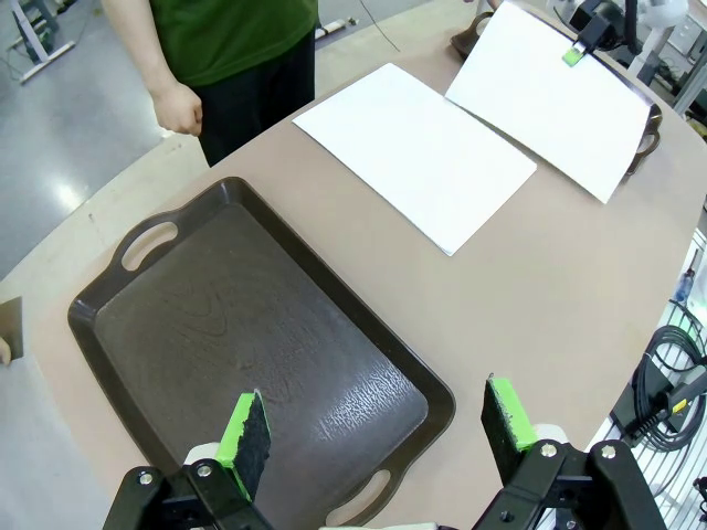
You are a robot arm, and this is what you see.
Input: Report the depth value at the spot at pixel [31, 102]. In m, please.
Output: 1.73
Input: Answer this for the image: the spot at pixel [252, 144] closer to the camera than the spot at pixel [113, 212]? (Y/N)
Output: Y.
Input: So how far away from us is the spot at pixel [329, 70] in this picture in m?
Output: 1.81
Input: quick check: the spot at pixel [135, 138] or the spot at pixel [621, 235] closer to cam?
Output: spot at pixel [621, 235]
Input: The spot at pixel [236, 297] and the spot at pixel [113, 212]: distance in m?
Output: 1.33
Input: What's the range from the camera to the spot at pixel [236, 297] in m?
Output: 0.44
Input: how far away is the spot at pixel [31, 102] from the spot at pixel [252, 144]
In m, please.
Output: 2.36
